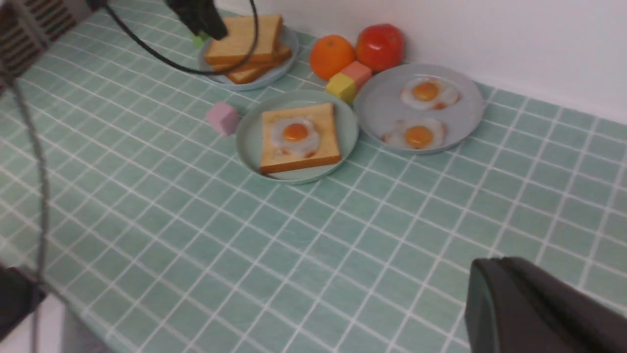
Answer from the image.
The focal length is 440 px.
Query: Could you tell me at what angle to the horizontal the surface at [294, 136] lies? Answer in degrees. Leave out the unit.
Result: 10
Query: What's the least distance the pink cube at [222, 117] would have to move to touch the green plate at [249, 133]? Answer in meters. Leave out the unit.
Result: 0.013
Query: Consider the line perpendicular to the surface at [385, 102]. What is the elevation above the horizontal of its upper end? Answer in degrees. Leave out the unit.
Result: 87
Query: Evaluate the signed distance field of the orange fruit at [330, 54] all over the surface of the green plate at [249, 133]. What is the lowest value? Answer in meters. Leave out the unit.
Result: 0.031
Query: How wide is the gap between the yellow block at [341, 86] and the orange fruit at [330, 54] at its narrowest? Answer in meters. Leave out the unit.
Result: 0.013
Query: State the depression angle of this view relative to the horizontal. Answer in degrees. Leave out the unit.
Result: 50
